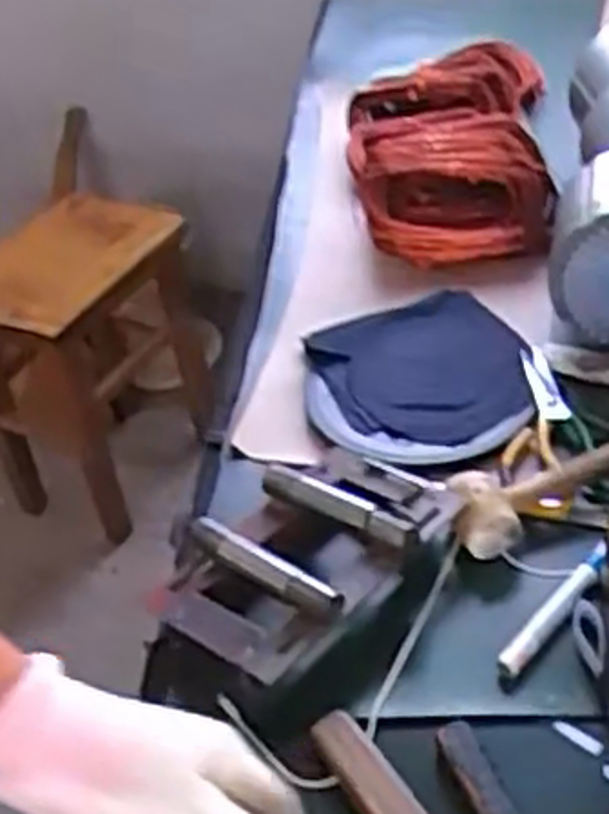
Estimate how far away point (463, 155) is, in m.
1.243
